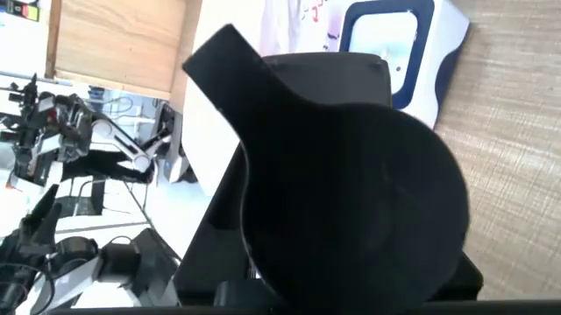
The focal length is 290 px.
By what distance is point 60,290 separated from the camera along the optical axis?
50.0 cm

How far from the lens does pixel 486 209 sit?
0.233m

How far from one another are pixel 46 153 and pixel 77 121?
0.884 ft

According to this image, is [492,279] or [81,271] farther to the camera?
[81,271]

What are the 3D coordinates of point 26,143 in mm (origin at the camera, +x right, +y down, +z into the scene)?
(-1114, -54, 1246)

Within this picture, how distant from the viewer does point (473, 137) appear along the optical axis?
0.800 ft

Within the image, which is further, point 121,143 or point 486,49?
point 121,143

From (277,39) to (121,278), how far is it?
55.7 cm

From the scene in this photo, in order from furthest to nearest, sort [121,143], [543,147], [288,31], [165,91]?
[121,143] > [165,91] > [288,31] > [543,147]

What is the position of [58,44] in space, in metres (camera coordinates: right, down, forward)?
(-0.467, -0.235, 0.598)

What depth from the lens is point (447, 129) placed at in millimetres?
259

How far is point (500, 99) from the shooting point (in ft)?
0.764

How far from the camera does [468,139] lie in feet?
0.808

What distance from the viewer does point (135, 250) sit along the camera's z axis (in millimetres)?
618

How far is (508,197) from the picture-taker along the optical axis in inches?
8.80

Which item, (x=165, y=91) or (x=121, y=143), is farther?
(x=121, y=143)

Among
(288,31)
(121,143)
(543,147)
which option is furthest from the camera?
(121,143)

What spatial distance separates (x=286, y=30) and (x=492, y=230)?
35.2cm

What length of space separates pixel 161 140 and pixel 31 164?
29.35 inches

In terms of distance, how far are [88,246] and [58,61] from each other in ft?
1.307

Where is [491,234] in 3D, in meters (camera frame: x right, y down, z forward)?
(0.172, 0.064, 0.229)

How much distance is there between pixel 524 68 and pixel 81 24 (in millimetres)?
758

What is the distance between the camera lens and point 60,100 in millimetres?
1658
